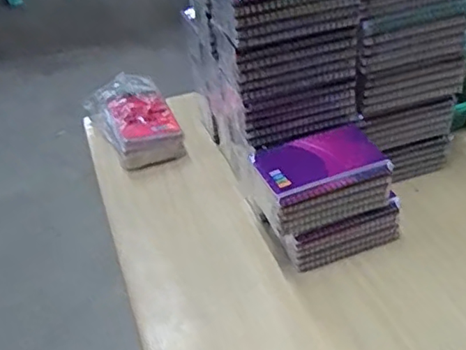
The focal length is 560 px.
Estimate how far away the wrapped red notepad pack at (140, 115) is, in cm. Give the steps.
Opposite edges: (120, 73), (178, 158)
True size: about 15.2 cm
Apparent size = sqrt((178 - 120)^2 + (158 - 73)^2) = 103 px
Distance from the camera = focal length * true size / apparent size = 560 * 15.2 / 103 = 82.6 cm
